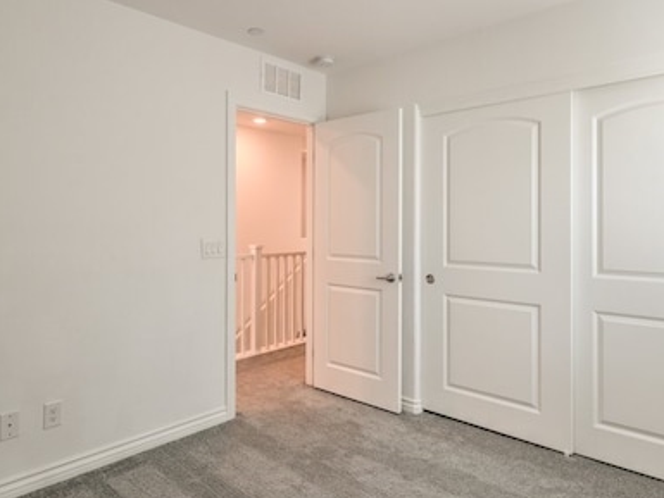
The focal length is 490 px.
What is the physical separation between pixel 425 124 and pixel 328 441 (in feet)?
6.57

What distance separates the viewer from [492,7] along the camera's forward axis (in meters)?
2.56

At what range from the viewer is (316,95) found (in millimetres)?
3549

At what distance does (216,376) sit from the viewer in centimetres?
297

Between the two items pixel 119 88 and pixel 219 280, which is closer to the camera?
pixel 119 88

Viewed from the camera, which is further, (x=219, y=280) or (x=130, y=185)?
(x=219, y=280)

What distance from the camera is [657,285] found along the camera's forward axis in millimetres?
2381

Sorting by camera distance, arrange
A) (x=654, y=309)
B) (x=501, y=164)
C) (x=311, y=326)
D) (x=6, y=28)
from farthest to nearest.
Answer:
(x=311, y=326) → (x=501, y=164) → (x=654, y=309) → (x=6, y=28)

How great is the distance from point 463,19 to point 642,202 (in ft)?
4.35

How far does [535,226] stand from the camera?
2.72 m

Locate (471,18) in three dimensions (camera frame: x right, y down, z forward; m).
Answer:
(0.76, -1.28, 2.67)

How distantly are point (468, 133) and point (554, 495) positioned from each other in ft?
6.29

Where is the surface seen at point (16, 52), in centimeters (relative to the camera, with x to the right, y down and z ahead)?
(-141, -88, 207)

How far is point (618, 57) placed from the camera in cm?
239

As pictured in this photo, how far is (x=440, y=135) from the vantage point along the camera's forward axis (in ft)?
10.00

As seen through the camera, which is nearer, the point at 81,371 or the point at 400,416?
the point at 81,371

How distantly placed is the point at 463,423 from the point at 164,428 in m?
1.76

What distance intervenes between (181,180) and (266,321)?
2.41 m

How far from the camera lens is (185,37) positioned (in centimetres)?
271

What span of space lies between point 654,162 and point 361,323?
190 centimetres

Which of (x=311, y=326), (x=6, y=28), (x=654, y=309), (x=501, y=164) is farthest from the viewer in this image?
(x=311, y=326)

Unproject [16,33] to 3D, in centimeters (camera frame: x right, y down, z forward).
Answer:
(-142, -97, 206)

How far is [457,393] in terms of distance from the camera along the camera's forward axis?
308 centimetres
